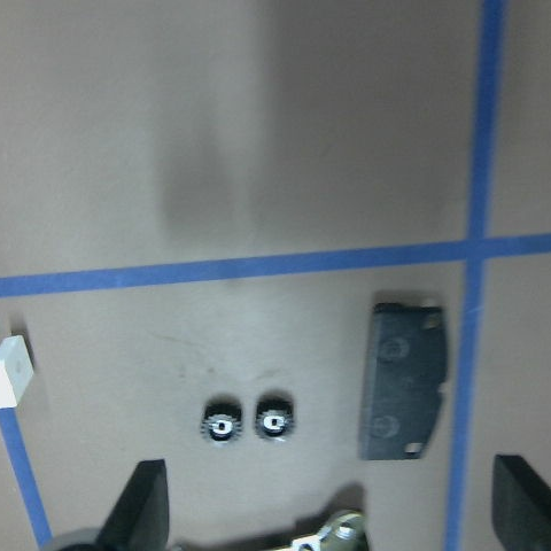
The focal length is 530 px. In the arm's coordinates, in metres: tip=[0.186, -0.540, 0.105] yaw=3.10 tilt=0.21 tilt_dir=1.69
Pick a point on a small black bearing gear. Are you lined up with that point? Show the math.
Small black bearing gear: pixel (222, 418)
Going straight down, the gripper lands at: (303, 323)
Error right in the picture: about -0.044 m
Error up in the picture: about -0.052 m
Picture right, in the arm's axes = (cos(yaw), sin(yaw)) = (cos(3.10), sin(3.10)) = (-0.999, 0.042)
Picture up, in the arm's axes = (-sin(yaw), cos(yaw)) = (-0.042, -0.999)
Move = error right * picture right + error up * picture up = -0.044 * (-0.999, 0.042) + (-0.052) * (-0.042, -0.999) = (0.046, 0.050) m
Goal = tip + move = (0.186, -0.540) + (0.046, 0.050) = (0.232, -0.490) m
Distance to move = sqrt(0.046^2 + 0.050^2) = 0.068 m
Lined up (within 0.02 m)? 0.068 >= 0.02, so no
